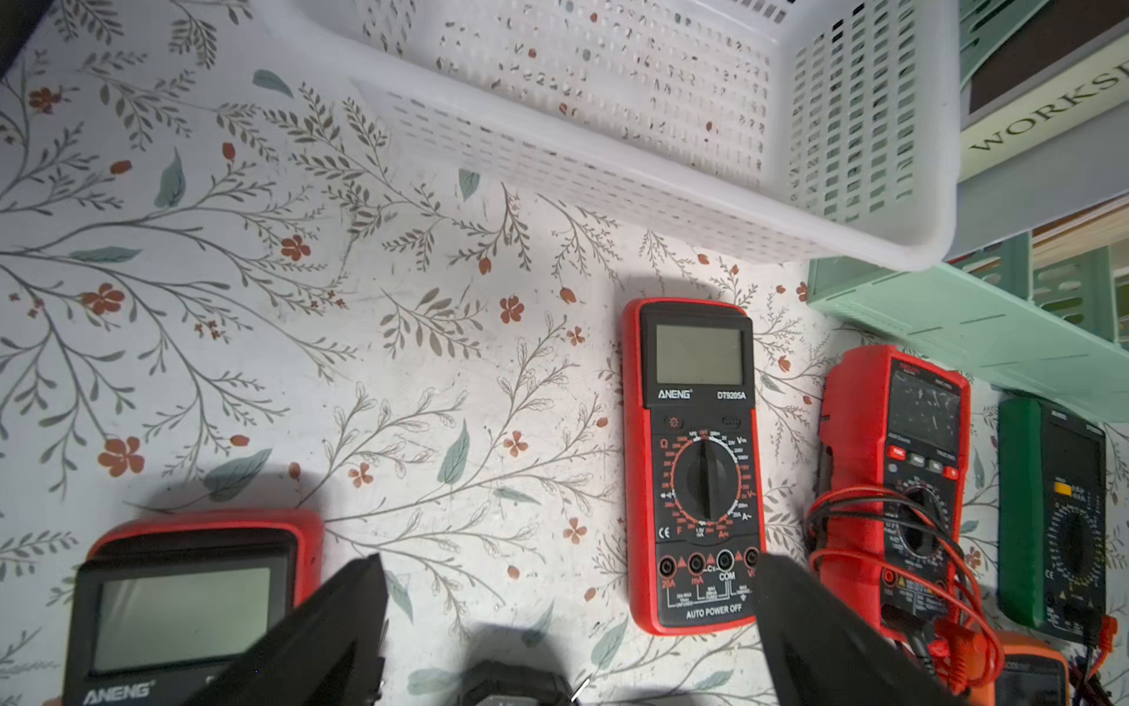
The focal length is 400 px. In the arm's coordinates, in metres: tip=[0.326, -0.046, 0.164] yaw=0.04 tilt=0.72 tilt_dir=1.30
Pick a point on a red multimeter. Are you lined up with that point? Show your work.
Red multimeter: at (697, 465)
Spot straight below the gripper: (499, 495)
Gap right in the picture ≈ 0.117 m
Gap up in the picture ≈ 0.016 m
Picture right, in the arm's axes = (cos(yaw), sin(yaw)) = (cos(0.04), sin(0.04)) = (0.999, 0.040)
Picture up, in the arm's axes = (-sin(yaw), cos(yaw)) = (-0.040, 0.999)
Move = gap right × picture right + gap up × picture up = 0.117 × (0.999, 0.040) + 0.016 × (-0.040, 0.999) = (0.116, 0.021) m
Target = tip + move = (0.326, -0.046) + (0.116, 0.021) = (0.442, -0.025) m
Length of the move = √(0.116² + 0.021²) = 0.118 m
Lined up (within 0.02 m)? 0.118 ≥ 0.02, so no
